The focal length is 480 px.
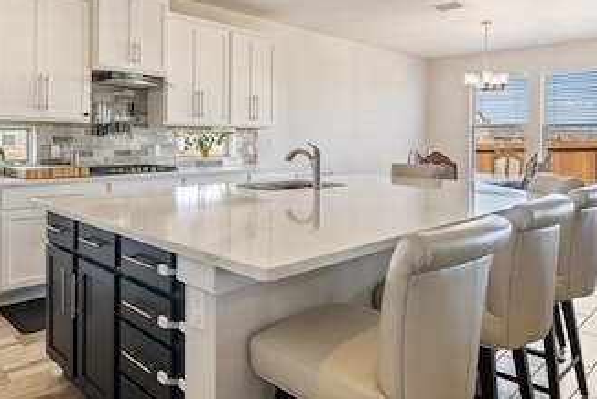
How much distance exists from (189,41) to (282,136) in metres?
1.92

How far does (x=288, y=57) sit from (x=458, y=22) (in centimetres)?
209

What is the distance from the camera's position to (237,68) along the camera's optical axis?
4.80m

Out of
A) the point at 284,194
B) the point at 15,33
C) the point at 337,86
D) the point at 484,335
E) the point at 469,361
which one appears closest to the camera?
the point at 469,361

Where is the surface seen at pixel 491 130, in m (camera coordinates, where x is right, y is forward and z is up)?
(3.11, 8.35, 1.19)

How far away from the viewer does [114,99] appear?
4108mm

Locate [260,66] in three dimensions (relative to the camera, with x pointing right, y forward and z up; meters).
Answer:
(-0.43, 5.07, 1.47)

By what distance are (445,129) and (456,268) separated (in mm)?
7917

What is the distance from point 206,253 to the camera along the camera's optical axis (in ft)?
3.95

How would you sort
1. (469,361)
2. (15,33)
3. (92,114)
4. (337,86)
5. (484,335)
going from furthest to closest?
(337,86)
(92,114)
(15,33)
(484,335)
(469,361)

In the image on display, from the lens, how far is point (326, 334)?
144cm

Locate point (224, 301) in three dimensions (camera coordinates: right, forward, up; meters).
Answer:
(-0.22, 1.35, -0.28)

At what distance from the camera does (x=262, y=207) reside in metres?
2.05

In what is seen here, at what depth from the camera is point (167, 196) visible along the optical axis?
2.25 m

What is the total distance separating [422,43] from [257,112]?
10.8 feet

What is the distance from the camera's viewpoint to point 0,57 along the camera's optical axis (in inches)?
119

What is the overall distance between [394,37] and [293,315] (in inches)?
232

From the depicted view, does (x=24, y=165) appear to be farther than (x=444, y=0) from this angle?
No

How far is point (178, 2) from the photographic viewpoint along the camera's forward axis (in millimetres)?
4554

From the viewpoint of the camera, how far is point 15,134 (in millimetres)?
3522

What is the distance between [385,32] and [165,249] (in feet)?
18.6

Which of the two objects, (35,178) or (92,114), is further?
(92,114)

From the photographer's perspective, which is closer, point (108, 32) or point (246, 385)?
point (246, 385)
